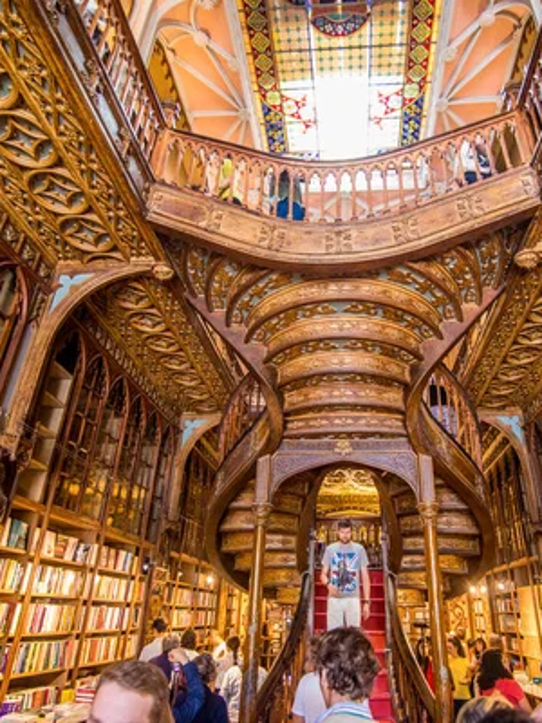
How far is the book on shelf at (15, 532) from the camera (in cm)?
400.8
